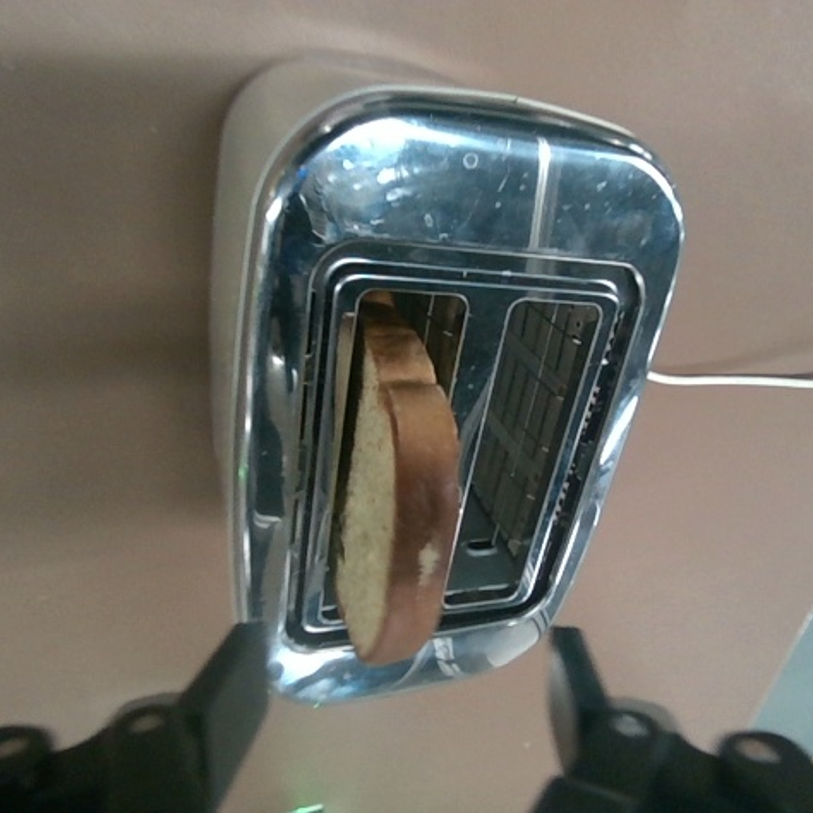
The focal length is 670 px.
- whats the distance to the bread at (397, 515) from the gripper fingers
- 3.6 cm
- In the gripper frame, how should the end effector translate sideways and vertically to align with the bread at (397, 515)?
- 0.5 cm to the left / 3.1 cm up
